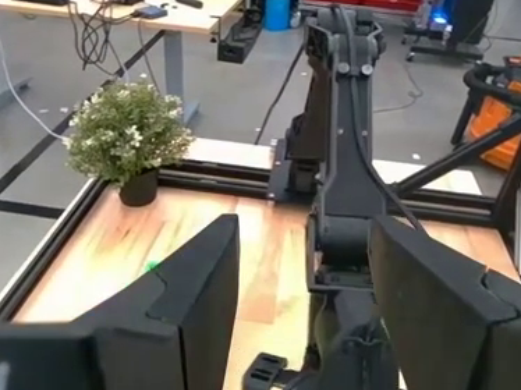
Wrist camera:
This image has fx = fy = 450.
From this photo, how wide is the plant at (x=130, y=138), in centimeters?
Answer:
18.8
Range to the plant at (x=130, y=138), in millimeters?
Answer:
680
